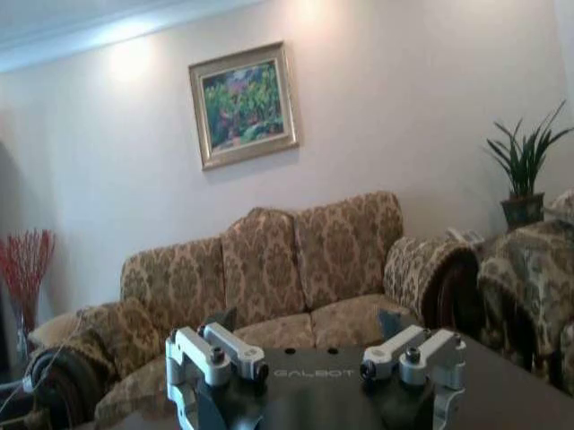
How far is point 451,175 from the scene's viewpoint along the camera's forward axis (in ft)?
7.554

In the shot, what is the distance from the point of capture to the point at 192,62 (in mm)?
2354

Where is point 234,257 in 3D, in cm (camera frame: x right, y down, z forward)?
(-38.2, 19.8, 203.5)

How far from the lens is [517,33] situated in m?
2.277

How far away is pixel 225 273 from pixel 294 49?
56.28 inches

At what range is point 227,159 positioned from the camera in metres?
2.347

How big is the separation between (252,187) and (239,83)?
2.074 feet

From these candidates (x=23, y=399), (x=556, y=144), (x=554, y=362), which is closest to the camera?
(x=554, y=362)

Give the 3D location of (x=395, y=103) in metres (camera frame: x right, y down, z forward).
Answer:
(0.843, -0.695, 2.318)

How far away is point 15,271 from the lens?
2169 mm

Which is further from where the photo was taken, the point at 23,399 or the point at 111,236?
the point at 111,236

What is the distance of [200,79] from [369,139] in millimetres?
1402

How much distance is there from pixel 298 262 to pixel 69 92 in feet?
7.067

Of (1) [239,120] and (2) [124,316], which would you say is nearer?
(2) [124,316]

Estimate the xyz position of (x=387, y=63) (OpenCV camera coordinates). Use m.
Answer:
(0.779, -0.937, 2.319)

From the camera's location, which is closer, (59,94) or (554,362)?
(554,362)

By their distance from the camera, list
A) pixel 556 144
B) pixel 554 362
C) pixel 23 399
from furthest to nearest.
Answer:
pixel 556 144, pixel 23 399, pixel 554 362

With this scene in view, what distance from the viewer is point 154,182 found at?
235.0 cm

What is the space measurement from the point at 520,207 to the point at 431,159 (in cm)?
63.9

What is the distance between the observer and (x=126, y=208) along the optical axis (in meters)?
2.349

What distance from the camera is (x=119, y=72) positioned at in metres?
2.373

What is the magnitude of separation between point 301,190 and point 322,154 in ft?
0.890

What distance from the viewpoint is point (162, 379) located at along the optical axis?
1.392 m
